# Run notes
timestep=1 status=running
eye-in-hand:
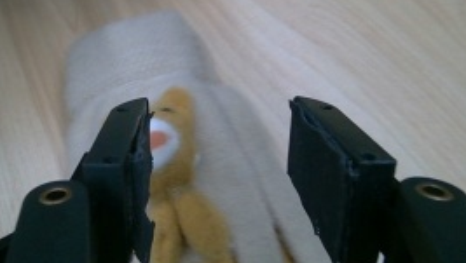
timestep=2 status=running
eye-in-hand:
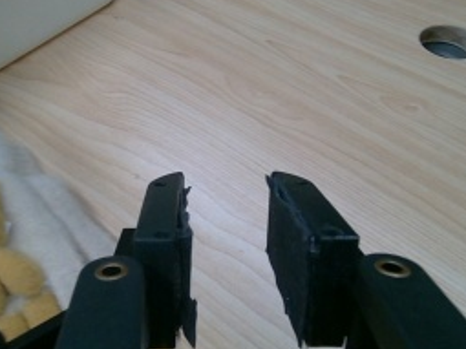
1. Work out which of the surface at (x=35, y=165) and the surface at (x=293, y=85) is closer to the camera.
The surface at (x=35, y=165).
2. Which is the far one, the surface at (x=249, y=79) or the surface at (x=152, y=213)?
The surface at (x=249, y=79).
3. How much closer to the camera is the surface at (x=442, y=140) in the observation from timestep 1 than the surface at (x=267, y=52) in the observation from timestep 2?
13.9 centimeters.
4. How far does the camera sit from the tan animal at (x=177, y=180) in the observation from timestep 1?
Approximately 15.3 centimeters.
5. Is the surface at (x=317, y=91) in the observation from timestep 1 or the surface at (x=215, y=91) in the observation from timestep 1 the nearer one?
The surface at (x=215, y=91) in the observation from timestep 1.
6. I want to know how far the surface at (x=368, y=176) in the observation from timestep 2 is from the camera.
Approximately 27.9 centimeters.
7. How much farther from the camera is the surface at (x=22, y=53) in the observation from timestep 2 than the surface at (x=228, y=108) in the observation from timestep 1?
16.6 centimeters.
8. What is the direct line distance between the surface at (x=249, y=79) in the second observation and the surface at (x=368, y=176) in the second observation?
Approximately 12.6 centimeters.
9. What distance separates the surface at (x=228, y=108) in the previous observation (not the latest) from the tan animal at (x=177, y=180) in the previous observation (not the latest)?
Approximately 4.8 centimeters.
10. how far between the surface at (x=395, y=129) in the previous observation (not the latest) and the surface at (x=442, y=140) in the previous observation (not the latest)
Approximately 2.4 centimeters.
